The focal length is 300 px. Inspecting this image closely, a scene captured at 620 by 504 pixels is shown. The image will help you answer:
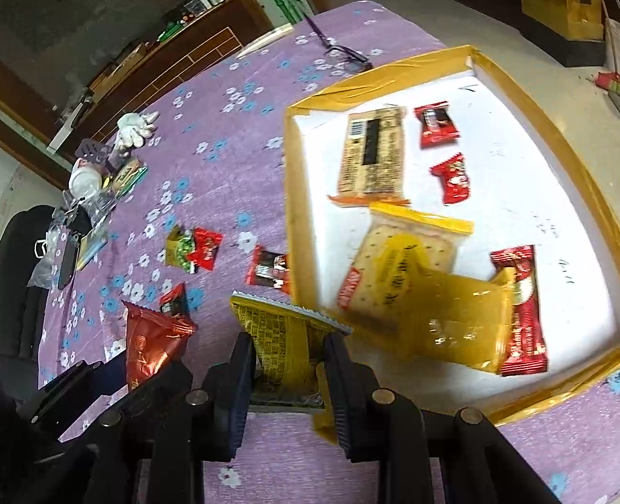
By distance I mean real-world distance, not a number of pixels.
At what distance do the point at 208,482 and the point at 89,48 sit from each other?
3689 millimetres

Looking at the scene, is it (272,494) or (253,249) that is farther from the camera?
(253,249)

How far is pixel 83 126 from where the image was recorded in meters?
0.989

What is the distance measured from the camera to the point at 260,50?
50.4 cm

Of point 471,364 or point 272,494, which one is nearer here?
point 471,364

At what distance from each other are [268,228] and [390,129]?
0.496ft

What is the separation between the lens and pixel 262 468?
181 millimetres

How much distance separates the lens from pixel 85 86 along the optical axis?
1007mm

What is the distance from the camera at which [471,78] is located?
0.255m

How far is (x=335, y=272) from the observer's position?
0.235 metres

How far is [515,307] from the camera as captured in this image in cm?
15.2

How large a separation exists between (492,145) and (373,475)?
278 mm

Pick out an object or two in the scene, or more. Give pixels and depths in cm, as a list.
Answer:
- yellow-green packet (287, 338): 11.2 cm
- white tray floor (531, 171): 18.9 cm

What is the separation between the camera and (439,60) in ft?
0.812

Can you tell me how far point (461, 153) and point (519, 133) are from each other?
0.073 m

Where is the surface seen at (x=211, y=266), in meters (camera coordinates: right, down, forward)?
(-0.102, 0.015, 0.293)

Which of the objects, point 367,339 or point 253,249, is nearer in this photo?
point 367,339

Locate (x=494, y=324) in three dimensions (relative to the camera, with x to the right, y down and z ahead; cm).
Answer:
(10.9, 4.0, 14.4)
